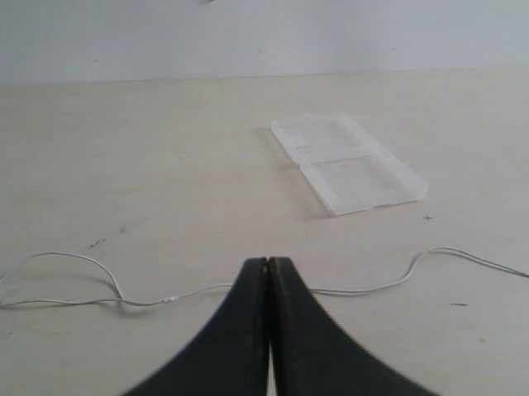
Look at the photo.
Prompt: the case at (352, 162) less than 26 centimetres from the end effector fingertips
Response: No

